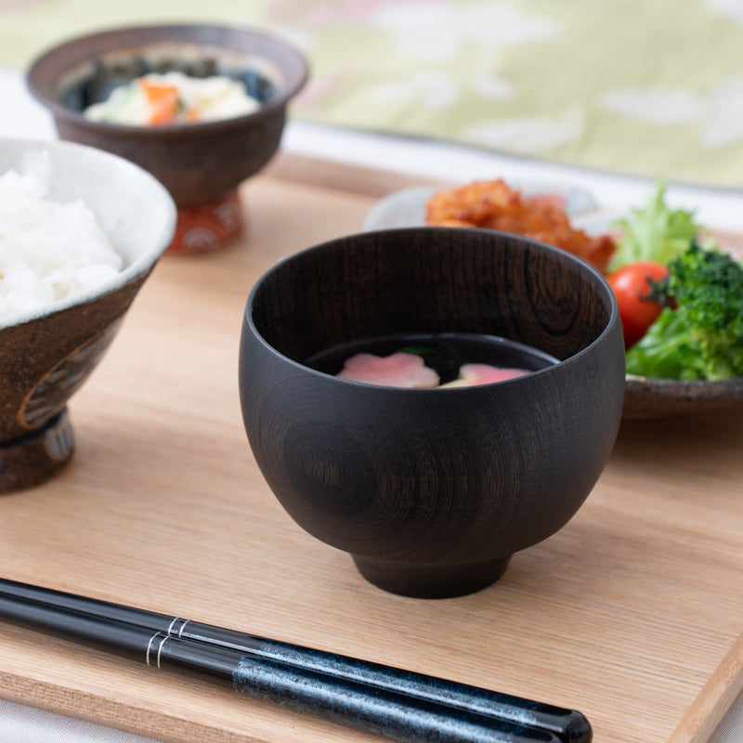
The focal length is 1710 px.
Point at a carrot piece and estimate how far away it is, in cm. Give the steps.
Location: (160, 102)
Endpoints: (148, 80), (168, 123)
Size in the image = √((168 − 148)² + (123 − 80)²) = 47 px
Actual size ≈ 2.0 cm
Depth = focal length × actual size / size in the image = 1710 × 2.0 / 47 = 72.8 cm
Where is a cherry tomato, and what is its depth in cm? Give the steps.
Location: (636, 297)
Endpoints: (632, 345), (639, 261)
Size in the image = √((639 − 632)² + (345 − 261)²) = 84 px
Actual size ≈ 3.2 cm
Depth = focal length × actual size / size in the image = 1710 × 3.2 / 84 = 65.1 cm
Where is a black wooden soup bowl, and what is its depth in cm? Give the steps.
Location: (432, 442)
Endpoints: (242, 403), (621, 400)
Size in the image = √((621 − 242)² + (403 − 400)²) = 379 px
Actual size ≈ 10.7 cm
Depth = focal length × actual size / size in the image = 1710 × 10.7 / 379 = 48.3 cm
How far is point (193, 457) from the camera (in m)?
0.584
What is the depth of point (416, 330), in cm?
55.2
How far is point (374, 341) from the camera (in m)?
0.548
